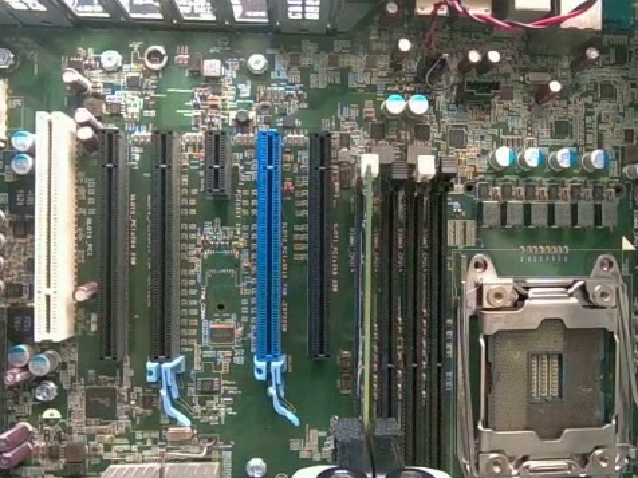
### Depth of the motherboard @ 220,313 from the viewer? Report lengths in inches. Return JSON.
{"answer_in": 8.5}

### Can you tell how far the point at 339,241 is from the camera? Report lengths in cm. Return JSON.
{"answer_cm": 21.9}

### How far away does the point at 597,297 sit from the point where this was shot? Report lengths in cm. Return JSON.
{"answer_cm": 21.8}

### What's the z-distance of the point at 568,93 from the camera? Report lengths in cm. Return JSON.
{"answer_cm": 22.4}

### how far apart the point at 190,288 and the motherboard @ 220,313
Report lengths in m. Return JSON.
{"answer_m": 0.016}

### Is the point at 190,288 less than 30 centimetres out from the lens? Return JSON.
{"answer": true}

